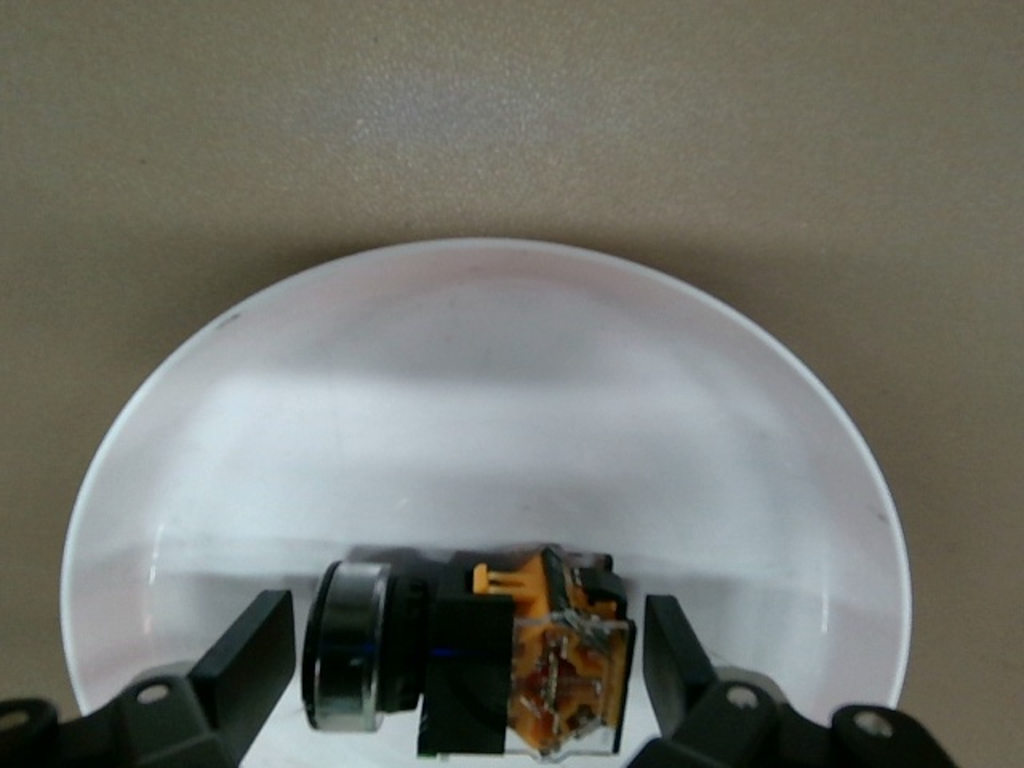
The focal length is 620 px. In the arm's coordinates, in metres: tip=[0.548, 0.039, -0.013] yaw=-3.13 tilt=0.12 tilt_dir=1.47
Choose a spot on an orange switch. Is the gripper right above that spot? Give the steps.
Orange switch: at (552, 674)
Spot straight below the gripper: (475, 611)
Error right in the picture ≈ 0.018 m
Error up in the picture ≈ 0.009 m, after correcting for the viewing angle (in raw pixels, the point is below the landing spot)
Picture right, in the arm's axes = (cos(yaw), sin(yaw)) = (cos(-3.13), sin(-3.13)) = (-1.000, -0.012)
Picture up, in the arm's axes = (-sin(yaw), cos(yaw)) = (0.012, -1.000)
Move = error right × picture right + error up × picture up = 0.018 × (-1.000, -0.012) + 0.009 × (0.012, -1.000) = (-0.018, -0.009) m
New position = tip + move = (0.548, 0.039) + (-0.018, -0.009) = (0.530, 0.030) m
Distance to move = √((-0.018)² + (-0.009)²) = 0.02012 m
Lined up (within 0.02 m)? 0.02012 ≥ 0.02, so no
